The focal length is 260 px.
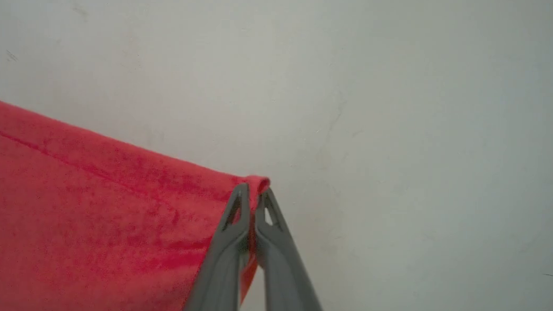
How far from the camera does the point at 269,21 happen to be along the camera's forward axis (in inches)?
11.63

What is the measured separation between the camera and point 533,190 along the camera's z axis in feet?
1.19

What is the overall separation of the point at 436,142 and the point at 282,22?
23.4 centimetres

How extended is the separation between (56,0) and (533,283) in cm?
82.8

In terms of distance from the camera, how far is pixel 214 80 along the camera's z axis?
32.4cm

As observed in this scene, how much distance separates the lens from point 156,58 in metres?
0.32

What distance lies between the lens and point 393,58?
0.998 ft

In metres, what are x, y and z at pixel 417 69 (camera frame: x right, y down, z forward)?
(0.158, -0.097, 0.306)

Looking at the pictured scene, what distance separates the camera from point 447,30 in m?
0.29

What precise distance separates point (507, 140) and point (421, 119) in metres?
0.11

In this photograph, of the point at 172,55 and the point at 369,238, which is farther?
the point at 369,238

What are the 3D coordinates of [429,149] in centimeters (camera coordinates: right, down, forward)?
(18.9, -0.7, 33.6)

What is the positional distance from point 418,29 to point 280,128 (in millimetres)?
186

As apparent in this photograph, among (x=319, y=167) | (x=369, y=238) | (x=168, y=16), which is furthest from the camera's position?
(x=369, y=238)

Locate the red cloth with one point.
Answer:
(49,233)

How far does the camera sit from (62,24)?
0.979ft

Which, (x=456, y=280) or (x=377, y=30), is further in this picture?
(x=456, y=280)

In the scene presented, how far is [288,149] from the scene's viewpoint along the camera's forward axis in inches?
13.75
